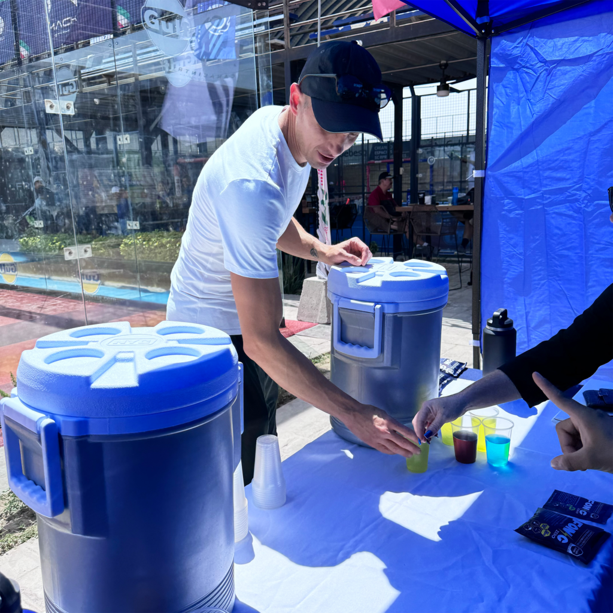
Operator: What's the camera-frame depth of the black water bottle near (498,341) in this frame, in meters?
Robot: 2.52
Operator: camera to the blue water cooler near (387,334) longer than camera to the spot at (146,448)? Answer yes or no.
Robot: Yes.
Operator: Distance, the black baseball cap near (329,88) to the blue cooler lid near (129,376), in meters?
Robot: 0.94
